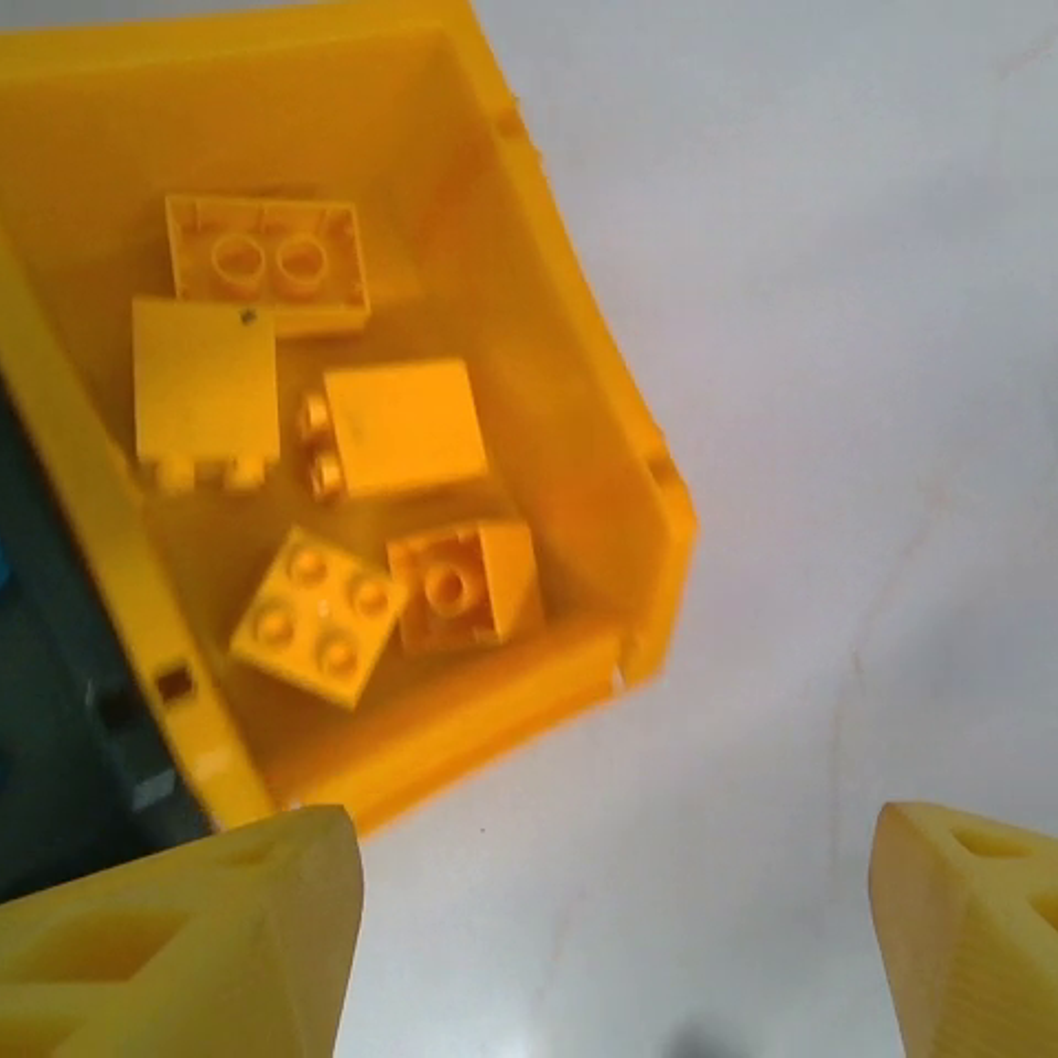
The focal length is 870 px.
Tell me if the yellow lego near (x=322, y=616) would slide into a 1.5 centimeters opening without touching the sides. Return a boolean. false
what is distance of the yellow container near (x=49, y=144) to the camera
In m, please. 0.18
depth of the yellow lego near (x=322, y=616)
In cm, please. 20
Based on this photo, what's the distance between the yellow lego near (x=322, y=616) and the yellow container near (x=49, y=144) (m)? 0.12
